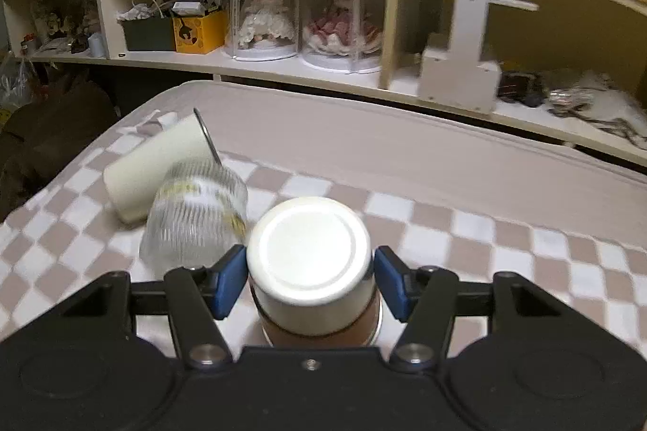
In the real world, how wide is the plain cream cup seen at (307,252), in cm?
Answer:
4.1 centimetres.
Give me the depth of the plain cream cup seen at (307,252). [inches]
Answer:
4.6 inches.
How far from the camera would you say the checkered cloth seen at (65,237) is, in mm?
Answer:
278 millimetres.
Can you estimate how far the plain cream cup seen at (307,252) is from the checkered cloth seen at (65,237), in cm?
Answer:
29.2 centimetres.
